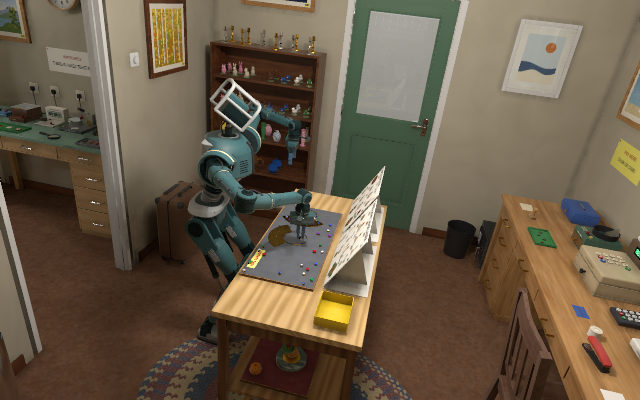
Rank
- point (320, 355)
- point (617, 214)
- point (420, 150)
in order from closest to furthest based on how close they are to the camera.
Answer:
1. point (320, 355)
2. point (617, 214)
3. point (420, 150)

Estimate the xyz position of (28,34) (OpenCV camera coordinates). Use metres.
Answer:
(-2.296, -1.304, 3.324)

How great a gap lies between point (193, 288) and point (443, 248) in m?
2.142

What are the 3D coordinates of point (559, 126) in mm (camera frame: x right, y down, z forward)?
(1892, -581, 3334)

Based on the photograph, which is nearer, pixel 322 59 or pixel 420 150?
pixel 322 59

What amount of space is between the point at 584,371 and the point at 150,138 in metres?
2.828

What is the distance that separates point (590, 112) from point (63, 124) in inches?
163.27

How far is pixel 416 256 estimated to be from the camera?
11.891 feet

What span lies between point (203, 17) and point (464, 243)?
2.846 m

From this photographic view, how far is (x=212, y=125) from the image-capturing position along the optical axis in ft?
11.997

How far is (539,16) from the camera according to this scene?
3061 mm

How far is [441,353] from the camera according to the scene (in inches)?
103.89

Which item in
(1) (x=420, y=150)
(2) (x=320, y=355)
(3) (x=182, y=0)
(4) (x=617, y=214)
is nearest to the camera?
(2) (x=320, y=355)

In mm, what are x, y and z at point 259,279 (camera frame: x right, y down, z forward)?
(-257, 337, 1790)

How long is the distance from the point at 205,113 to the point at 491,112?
7.973 ft

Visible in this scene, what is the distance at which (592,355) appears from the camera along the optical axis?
65.54 inches

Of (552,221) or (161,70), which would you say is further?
(161,70)

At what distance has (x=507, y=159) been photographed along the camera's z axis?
11.566ft

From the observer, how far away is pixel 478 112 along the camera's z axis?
3.423 meters

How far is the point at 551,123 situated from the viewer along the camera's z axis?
10.949 ft

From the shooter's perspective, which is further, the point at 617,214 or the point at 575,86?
the point at 575,86

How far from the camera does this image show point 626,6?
9.598 feet

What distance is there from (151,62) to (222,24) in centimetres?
101.2
